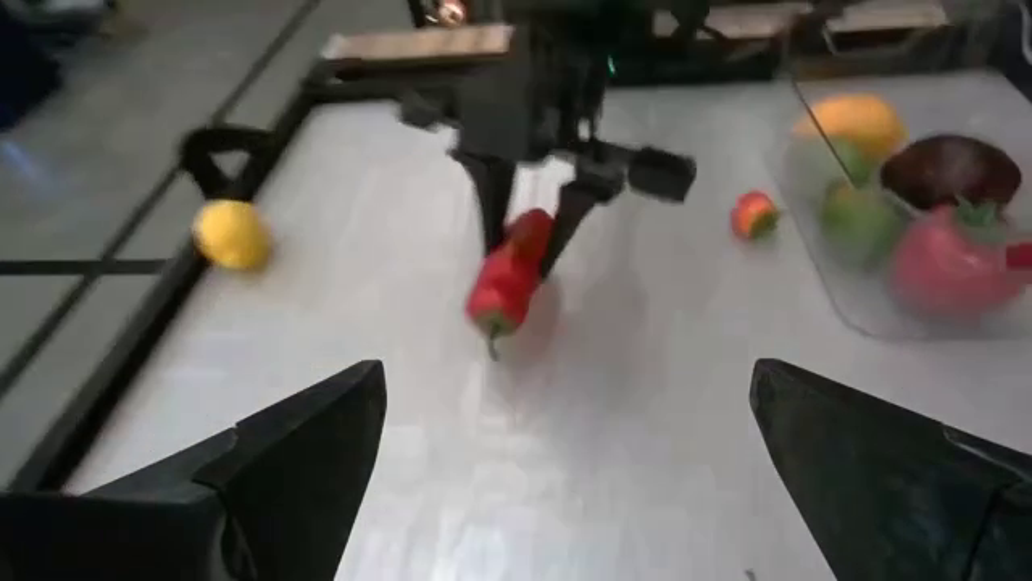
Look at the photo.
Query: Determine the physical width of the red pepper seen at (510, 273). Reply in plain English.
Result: About 3.6 cm, judging by the image.
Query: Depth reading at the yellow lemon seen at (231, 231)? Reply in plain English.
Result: It's about 41.5 cm away.
